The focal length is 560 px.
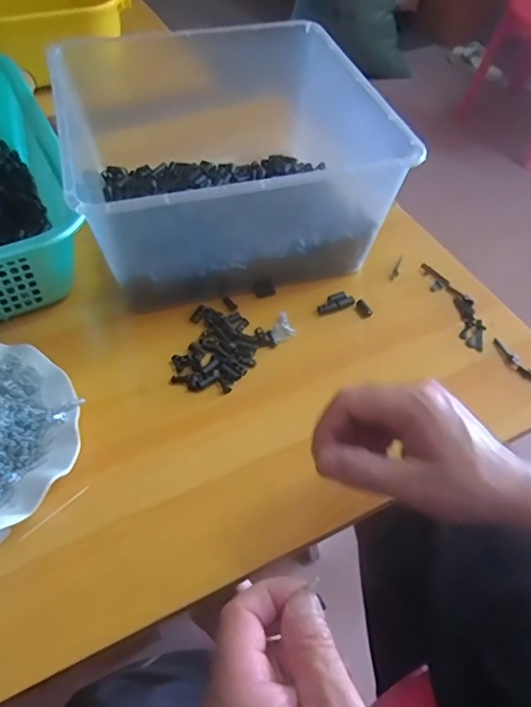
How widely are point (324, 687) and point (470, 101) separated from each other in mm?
1938

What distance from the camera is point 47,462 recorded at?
1.377ft

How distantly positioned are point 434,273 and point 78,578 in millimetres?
430

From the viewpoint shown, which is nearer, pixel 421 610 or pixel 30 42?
pixel 421 610

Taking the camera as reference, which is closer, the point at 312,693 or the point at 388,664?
the point at 312,693

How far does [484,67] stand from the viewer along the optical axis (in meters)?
1.872

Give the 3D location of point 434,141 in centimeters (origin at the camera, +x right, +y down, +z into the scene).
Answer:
(56.0, -70.3, 185.5)

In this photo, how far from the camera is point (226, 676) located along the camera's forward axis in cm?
25.9

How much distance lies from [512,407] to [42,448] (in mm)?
393

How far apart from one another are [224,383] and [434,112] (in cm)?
166.1

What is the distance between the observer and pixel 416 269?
584mm

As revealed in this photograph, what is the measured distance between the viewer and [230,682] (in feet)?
0.842

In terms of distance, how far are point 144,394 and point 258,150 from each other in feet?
1.324

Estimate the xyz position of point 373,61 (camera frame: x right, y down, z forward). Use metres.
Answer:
(0.357, -0.968, 1.850)

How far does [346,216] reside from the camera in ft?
1.903

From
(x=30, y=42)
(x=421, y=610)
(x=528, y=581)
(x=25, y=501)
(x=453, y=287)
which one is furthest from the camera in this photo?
(x=30, y=42)

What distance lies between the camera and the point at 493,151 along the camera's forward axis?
174.3cm

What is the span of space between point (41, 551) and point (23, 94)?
1.547 ft

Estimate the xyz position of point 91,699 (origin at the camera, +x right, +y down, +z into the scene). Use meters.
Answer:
(-0.117, 0.232, 0.375)

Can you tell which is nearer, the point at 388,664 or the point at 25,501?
the point at 25,501

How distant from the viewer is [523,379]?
50.0 cm

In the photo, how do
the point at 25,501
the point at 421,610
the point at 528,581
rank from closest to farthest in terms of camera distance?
the point at 25,501, the point at 528,581, the point at 421,610

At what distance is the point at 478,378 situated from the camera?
0.512 metres
